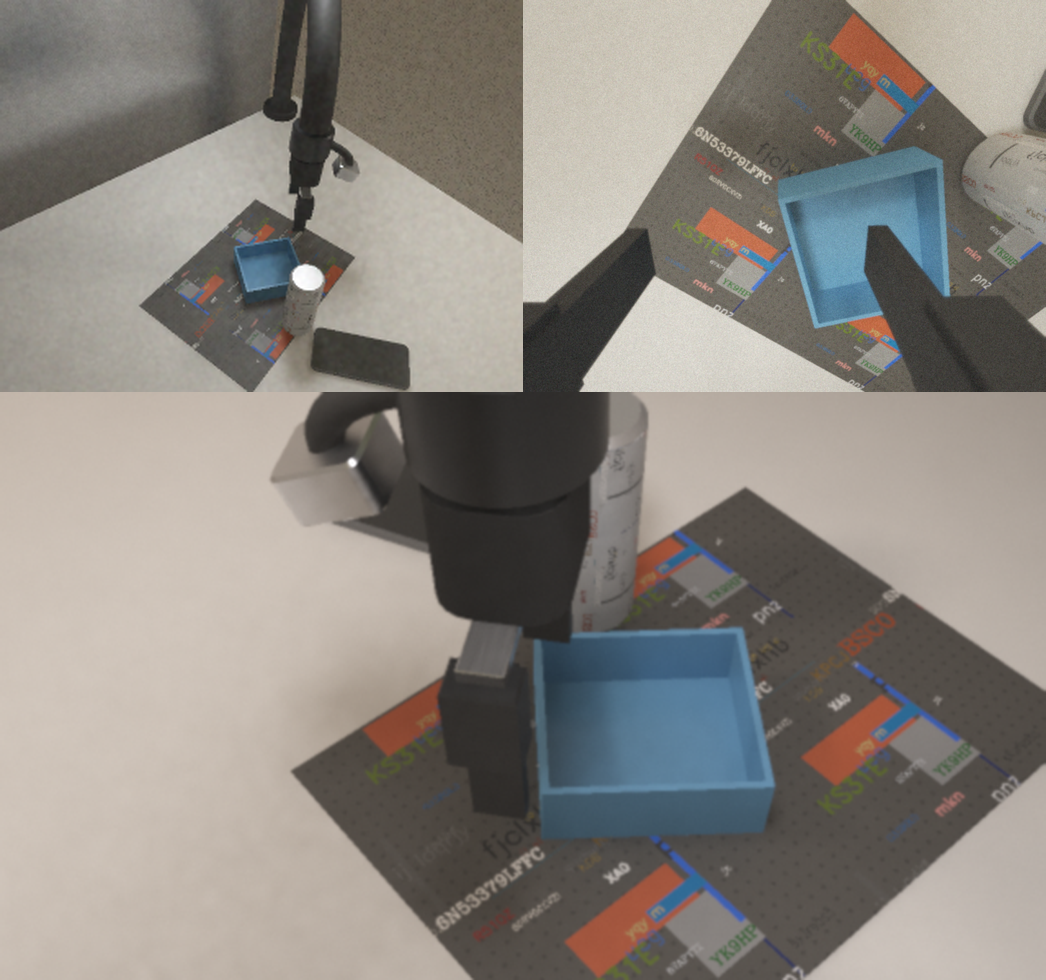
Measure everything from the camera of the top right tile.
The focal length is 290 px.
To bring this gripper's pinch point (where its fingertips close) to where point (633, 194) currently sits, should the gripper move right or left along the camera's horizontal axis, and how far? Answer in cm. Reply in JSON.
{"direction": "left", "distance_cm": 10.2}

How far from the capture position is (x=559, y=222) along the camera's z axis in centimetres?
22.3

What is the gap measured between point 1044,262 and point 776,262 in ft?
0.730

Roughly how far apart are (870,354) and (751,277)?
0.466 ft

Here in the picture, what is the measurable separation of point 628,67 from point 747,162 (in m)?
0.096

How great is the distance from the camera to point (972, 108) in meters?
0.196

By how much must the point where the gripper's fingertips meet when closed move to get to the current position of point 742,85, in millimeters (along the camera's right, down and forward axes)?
(-17, -92, 72)

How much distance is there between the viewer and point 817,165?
20.8 cm

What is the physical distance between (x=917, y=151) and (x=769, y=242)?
126 millimetres

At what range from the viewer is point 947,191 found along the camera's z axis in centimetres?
21.6

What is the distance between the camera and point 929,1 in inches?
6.81

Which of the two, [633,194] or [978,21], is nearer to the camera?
[978,21]

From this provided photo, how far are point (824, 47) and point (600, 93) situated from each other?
147 millimetres

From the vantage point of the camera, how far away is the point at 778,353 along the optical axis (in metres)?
0.278

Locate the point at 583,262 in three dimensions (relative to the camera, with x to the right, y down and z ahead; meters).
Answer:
(-0.164, 0.054, 0.237)

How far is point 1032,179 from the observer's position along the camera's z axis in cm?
15.2

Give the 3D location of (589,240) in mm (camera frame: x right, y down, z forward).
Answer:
(-154, 35, 229)

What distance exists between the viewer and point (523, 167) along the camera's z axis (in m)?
0.207

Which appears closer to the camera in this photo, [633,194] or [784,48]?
[784,48]

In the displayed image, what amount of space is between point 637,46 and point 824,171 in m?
0.142

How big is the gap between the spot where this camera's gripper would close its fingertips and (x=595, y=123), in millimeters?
159

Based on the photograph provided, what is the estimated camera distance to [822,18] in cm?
17.4

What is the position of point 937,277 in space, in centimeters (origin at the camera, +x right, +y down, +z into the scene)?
(11.1, 5.9, 21.0)
